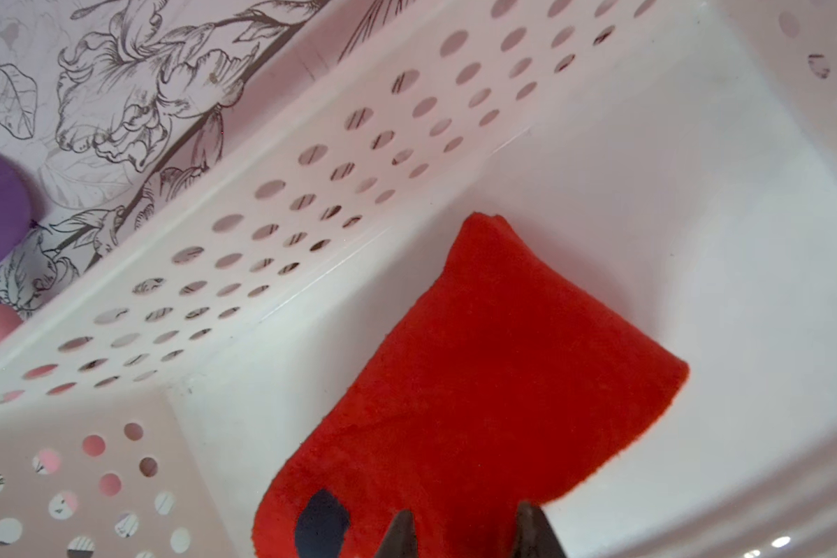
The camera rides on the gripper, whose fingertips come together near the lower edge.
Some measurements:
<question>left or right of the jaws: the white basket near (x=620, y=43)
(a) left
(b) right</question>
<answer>b</answer>
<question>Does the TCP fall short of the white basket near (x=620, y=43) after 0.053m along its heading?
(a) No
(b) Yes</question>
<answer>b</answer>
